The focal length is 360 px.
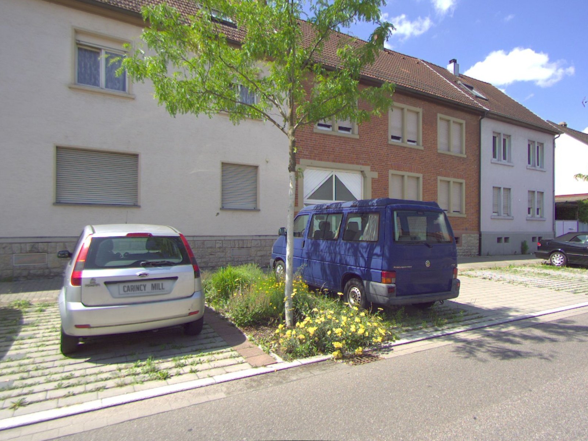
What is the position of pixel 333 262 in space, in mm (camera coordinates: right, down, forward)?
(716, 740, 6573)

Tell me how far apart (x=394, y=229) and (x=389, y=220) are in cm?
15

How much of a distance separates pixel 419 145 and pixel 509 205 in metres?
7.91

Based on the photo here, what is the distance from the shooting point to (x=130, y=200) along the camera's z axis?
10611 millimetres

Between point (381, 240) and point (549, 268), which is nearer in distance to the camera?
point (381, 240)

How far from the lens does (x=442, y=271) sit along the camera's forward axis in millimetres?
6082

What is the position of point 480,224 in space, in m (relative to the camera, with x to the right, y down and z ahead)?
(9.89, 0.19, 19.00)

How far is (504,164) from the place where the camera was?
66.0 ft

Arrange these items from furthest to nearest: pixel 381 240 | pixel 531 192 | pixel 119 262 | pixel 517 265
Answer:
pixel 531 192 > pixel 517 265 > pixel 381 240 > pixel 119 262

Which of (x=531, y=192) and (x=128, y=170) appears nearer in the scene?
(x=128, y=170)

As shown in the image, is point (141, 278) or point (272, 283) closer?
point (141, 278)

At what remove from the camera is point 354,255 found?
20.1 ft

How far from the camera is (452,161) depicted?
17866 mm

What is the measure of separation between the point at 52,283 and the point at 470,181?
59.5ft

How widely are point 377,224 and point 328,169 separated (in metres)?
8.68

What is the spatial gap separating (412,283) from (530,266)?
9.96 m

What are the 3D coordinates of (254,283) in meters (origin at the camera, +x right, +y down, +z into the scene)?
(-0.70, 1.08, 6.43)

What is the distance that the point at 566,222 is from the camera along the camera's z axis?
23802 mm

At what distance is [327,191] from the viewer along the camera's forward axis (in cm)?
1431

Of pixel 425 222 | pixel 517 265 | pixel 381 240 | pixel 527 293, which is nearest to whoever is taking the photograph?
pixel 381 240

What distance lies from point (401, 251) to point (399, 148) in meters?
11.3

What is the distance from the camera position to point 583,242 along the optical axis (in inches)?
542

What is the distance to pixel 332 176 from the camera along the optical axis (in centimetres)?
1439
